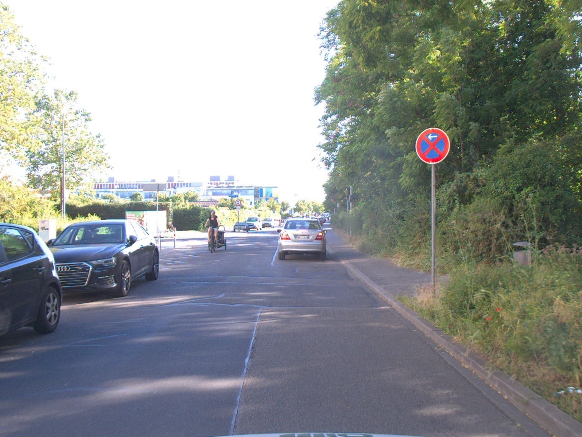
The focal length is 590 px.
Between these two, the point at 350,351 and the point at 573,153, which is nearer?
the point at 350,351

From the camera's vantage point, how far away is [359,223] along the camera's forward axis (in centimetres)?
3152

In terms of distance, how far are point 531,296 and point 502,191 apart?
30.4 ft

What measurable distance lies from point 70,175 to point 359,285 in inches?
1523

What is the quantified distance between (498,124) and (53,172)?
3963cm

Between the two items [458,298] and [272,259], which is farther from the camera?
[272,259]

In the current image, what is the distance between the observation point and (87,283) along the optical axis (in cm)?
1075

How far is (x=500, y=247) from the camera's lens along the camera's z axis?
1416cm

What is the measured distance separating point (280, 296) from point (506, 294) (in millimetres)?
5381

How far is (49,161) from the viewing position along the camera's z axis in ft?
148

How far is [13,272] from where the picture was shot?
22.4 ft

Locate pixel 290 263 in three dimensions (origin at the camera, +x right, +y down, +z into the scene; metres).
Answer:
(-0.03, 1.40, 19.13)

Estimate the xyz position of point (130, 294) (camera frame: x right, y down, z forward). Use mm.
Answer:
(-3194, 1436, 11741)

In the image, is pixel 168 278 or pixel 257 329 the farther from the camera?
pixel 168 278

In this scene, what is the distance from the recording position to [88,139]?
49.1 meters

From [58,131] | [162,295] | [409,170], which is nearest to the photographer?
[162,295]

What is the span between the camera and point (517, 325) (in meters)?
5.99

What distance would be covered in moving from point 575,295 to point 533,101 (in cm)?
1612

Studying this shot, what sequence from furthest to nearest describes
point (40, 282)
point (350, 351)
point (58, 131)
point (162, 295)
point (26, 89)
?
point (58, 131) > point (26, 89) > point (162, 295) > point (40, 282) > point (350, 351)

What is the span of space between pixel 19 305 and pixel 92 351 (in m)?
1.15

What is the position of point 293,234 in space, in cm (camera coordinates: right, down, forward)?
(6, 53, 1979)

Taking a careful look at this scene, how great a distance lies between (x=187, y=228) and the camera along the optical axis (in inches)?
2236

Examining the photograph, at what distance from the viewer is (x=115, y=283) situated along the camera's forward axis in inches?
436
